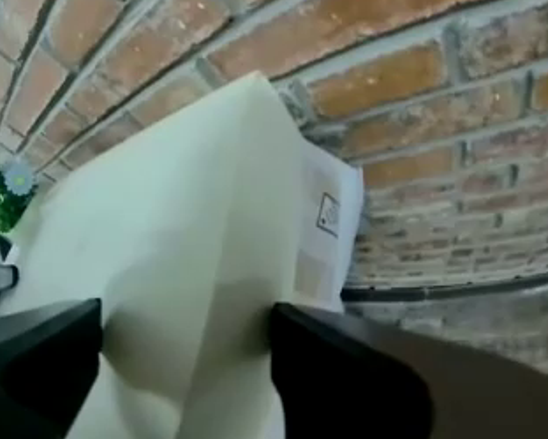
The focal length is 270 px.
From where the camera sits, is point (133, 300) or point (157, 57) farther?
point (157, 57)

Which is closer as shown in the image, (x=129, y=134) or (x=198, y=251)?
(x=198, y=251)

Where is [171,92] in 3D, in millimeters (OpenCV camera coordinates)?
(-92, -120, 219)

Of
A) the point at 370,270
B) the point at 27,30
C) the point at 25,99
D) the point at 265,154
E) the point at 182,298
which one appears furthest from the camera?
the point at 370,270

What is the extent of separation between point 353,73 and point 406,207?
8.71 inches

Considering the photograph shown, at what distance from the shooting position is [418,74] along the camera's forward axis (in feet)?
0.618

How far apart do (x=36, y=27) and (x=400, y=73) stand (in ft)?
1.069

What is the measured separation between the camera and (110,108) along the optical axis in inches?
9.48

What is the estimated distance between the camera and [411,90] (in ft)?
0.665

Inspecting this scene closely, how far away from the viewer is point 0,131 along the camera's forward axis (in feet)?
0.958

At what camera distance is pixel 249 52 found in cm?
18.1

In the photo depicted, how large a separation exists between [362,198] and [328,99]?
0.338ft

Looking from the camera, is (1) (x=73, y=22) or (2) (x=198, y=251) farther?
(1) (x=73, y=22)

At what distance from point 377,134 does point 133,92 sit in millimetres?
244

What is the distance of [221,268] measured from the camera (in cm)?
8.9

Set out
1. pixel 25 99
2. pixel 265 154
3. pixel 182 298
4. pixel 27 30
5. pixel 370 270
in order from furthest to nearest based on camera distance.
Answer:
pixel 370 270 → pixel 25 99 → pixel 27 30 → pixel 265 154 → pixel 182 298

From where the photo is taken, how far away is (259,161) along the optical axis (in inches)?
4.33

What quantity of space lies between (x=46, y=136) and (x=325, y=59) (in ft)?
1.345

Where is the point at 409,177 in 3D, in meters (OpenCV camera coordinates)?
(0.154, -0.043, 0.304)

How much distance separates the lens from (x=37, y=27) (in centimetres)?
13.9

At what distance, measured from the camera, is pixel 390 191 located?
0.332m

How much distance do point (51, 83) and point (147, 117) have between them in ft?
0.416

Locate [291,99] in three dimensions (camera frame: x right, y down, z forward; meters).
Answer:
(0.019, -0.102, 0.222)
